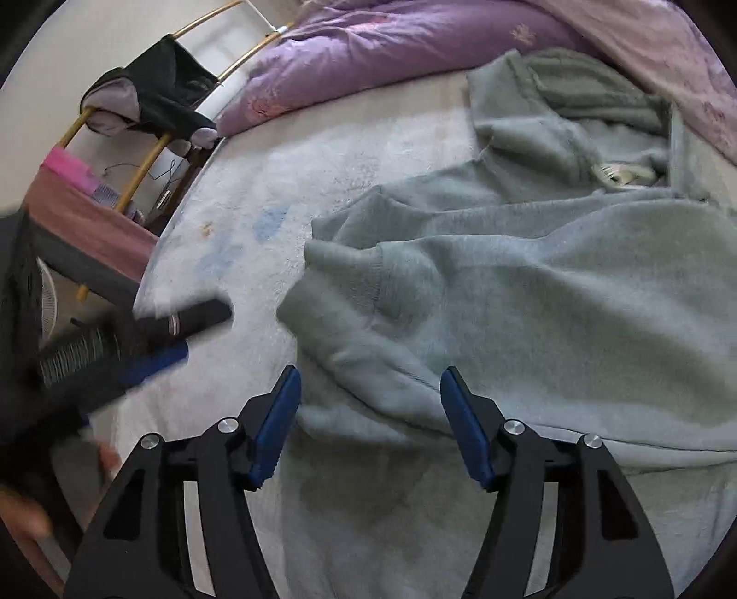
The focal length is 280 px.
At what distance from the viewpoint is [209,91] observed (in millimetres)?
1024

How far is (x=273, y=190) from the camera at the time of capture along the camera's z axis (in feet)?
1.13

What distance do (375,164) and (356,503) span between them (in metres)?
0.31

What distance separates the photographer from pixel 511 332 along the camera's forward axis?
6.17 inches

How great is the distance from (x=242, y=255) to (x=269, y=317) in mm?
108

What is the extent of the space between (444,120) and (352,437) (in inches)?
12.58

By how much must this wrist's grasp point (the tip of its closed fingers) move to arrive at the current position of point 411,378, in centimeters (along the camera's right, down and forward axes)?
(2.4, 0.9, 2.9)

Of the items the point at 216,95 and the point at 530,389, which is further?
the point at 216,95

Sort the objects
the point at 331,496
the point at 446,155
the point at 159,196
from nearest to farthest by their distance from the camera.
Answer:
the point at 331,496
the point at 446,155
the point at 159,196

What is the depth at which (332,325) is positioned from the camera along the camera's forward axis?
0.18 m

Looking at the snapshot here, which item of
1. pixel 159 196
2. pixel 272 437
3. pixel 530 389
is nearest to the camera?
pixel 272 437

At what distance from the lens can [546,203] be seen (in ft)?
0.59

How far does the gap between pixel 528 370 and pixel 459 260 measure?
8.4 cm

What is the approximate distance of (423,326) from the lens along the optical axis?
17.5 centimetres

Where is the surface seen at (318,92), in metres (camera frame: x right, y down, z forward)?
(-0.088, -0.367, 0.400)

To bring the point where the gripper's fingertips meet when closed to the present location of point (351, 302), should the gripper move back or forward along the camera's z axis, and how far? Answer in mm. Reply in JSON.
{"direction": "forward", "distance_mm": 53}

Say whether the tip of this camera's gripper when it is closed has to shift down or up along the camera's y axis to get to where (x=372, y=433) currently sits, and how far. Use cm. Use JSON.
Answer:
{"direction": "down", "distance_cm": 4.4}

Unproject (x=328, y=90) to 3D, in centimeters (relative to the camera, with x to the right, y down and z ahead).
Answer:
(-6.9, -36.4, 39.1)

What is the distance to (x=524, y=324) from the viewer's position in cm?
15.5

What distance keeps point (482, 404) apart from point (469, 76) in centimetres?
40.8

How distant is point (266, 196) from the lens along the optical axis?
345mm

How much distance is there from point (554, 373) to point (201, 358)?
0.34m

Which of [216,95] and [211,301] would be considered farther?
[216,95]

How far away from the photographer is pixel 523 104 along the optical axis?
22.7 cm

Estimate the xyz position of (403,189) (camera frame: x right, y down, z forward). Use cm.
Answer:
(3.0, -9.6, 23.2)

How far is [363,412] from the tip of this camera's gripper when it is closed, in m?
0.05

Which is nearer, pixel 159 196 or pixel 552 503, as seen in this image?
pixel 552 503
